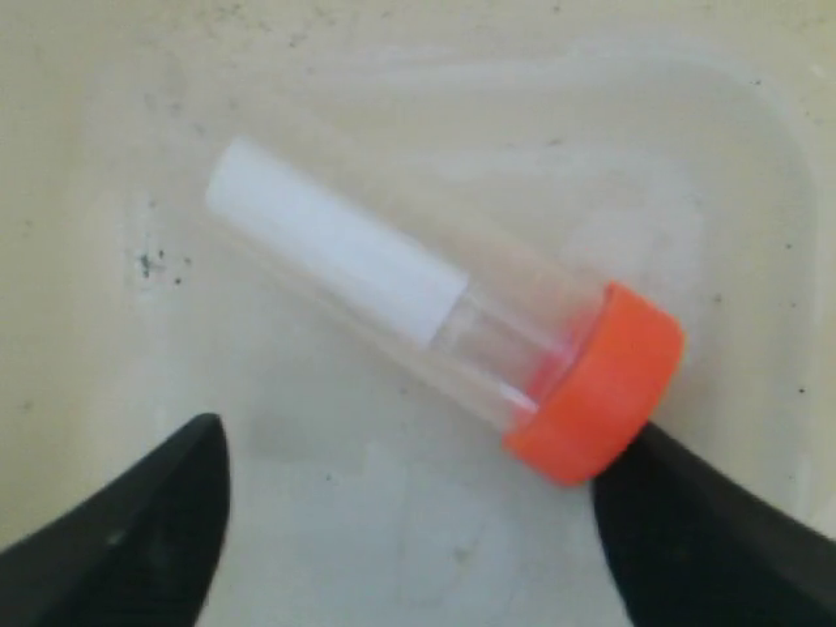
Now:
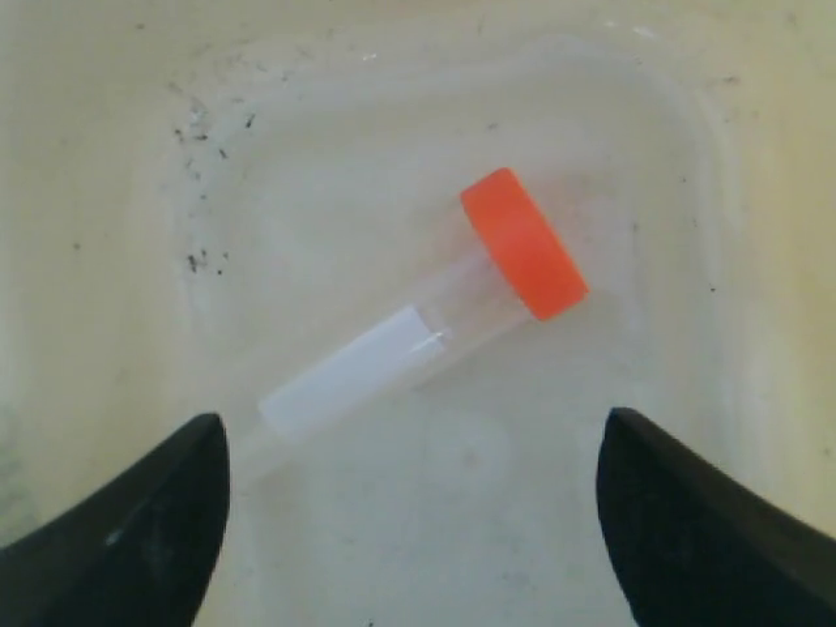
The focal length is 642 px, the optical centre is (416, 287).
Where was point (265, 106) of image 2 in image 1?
[263, 77]
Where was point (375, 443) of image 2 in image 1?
[349, 519]
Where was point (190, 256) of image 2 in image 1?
[142, 257]
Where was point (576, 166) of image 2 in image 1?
[654, 212]
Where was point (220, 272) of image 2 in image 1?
[178, 281]
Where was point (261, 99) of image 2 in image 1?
[259, 68]
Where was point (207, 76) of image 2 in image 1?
[191, 27]
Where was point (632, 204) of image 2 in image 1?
[719, 270]
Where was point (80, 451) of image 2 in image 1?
out of view
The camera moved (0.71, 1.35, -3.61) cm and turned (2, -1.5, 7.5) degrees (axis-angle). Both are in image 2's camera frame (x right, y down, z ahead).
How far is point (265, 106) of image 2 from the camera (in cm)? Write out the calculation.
Match in image 1: (263, 77)
Lens distortion: small
With the camera's turn undone = (263, 77) rotated by (-2, 1.5, -7.5) degrees = (258, 123)
Shift in y = 123 − 106 = 17 px
Pixels from centre = 123 − 287 = -164 px
Depth = (focal length × move down − pixels from centre × move ahead) ÷ shift = (642 × 1.35 − (-164) × (-3.61)) ÷ 17 = (866.7 − 592.04) ÷ 17 = 274.66 ÷ 17 = 16.2 cm
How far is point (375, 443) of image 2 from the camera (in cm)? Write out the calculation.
Match in image 1: (349, 519)
Lens distortion: small
With the camera's turn undone = (349, 519) rotated by (-2, 1.5, -7.5) degrees = (398, 550)
Shift in y = 550 − 443 = 107 px
Pixels from centre = 550 − 287 = 263 px
Depth = (focal length × move down − pixels from centre × move ahead) ÷ shift = (642 × 1.35 − 263 × (-3.61)) ÷ 107 = (866.7 − (-949.43)) ÷ 107 = 1816.13 ÷ 107 = 17.0 cm
